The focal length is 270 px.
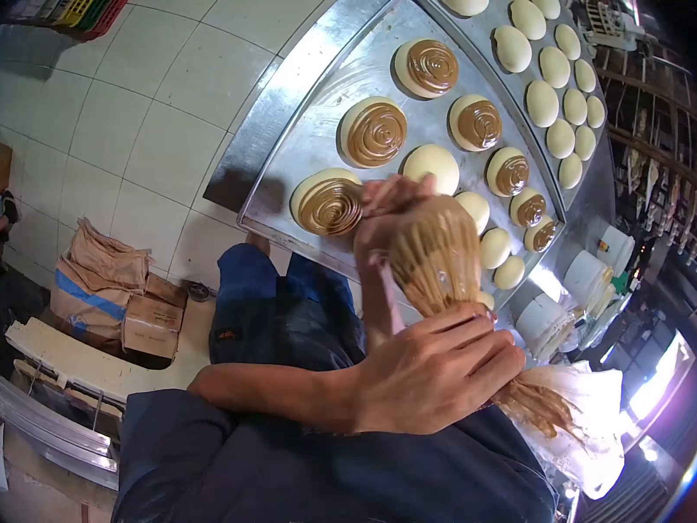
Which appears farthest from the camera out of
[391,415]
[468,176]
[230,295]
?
[230,295]

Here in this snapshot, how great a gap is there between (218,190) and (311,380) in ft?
0.930

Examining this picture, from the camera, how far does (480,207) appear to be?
44.1 centimetres

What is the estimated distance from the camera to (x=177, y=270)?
1.132 metres

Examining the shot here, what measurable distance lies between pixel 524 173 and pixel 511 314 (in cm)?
56.1

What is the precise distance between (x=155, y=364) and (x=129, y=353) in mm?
115

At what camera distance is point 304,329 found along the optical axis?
1.511 feet

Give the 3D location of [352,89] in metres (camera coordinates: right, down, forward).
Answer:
(0.010, -0.236, 0.314)

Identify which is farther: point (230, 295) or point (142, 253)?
point (142, 253)

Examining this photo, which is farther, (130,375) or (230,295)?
(130,375)

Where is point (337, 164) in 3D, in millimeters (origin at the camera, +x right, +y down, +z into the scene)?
(-14, -139, 365)

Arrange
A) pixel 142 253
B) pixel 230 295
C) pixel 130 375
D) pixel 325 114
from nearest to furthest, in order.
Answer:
1. pixel 325 114
2. pixel 230 295
3. pixel 130 375
4. pixel 142 253

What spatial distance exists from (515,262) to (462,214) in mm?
474

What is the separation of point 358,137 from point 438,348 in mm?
263

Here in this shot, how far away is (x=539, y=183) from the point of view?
1.620 ft

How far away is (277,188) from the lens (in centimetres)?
36.0

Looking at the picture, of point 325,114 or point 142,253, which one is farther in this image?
point 142,253

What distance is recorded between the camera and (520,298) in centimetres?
77.2

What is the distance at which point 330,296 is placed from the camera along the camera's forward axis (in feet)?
2.014

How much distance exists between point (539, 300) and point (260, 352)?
2.983 feet

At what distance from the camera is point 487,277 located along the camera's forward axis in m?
0.625

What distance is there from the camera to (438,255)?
0.619 feet

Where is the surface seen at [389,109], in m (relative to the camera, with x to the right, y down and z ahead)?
(0.054, -0.192, 0.298)
